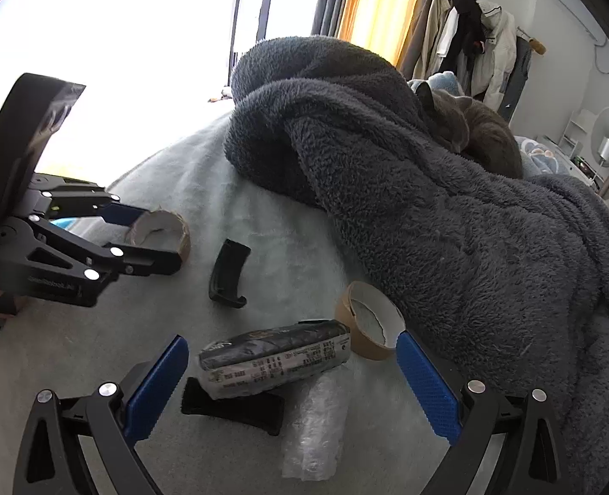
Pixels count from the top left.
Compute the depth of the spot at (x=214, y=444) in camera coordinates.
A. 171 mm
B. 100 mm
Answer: B
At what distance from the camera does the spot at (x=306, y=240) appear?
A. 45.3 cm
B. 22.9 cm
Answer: B
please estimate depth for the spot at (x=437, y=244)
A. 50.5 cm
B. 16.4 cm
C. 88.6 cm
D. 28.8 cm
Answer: B
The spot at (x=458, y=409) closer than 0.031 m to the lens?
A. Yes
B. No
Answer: B
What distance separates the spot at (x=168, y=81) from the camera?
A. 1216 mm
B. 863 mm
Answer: A
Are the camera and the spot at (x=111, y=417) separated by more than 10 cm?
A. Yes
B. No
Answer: B
